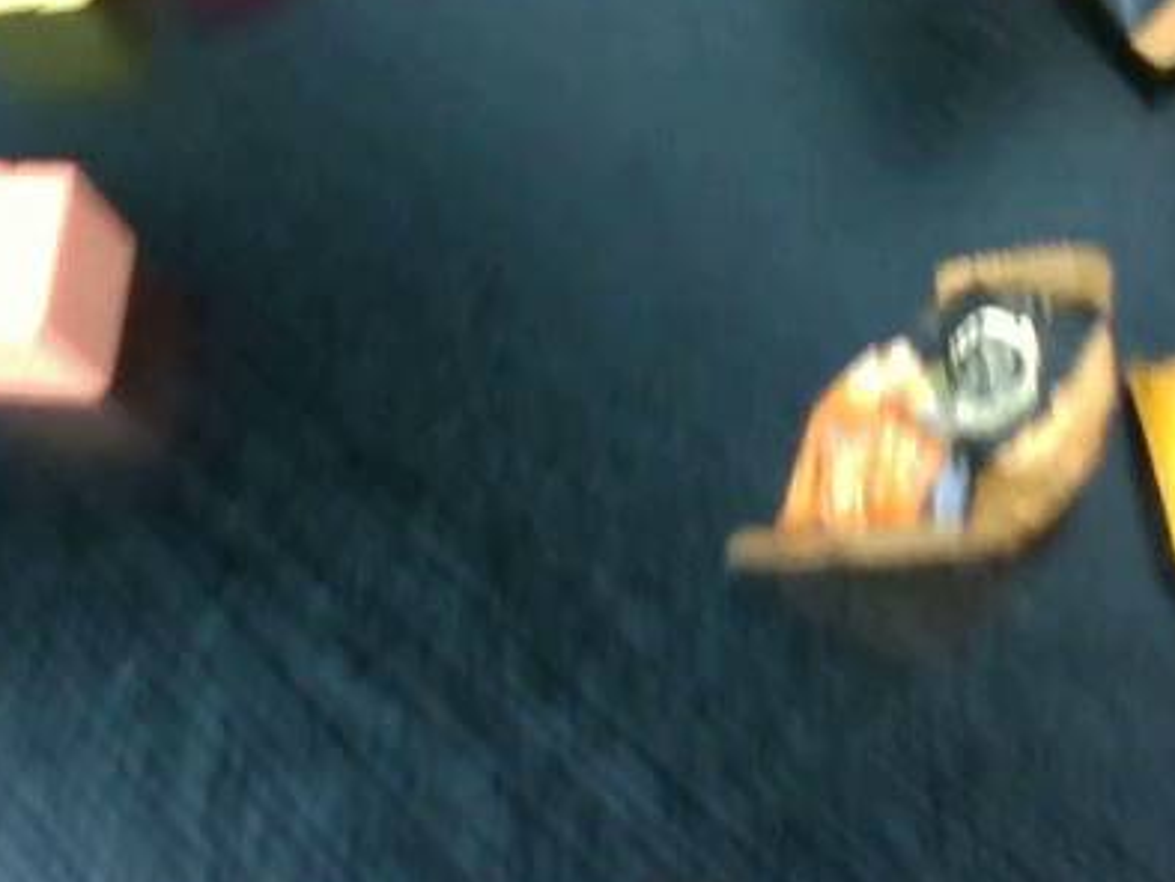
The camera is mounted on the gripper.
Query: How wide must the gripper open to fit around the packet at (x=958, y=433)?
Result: around 4.4 cm
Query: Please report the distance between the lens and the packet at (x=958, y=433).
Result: around 31.8 cm
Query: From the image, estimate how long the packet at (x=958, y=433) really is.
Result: around 6.9 cm
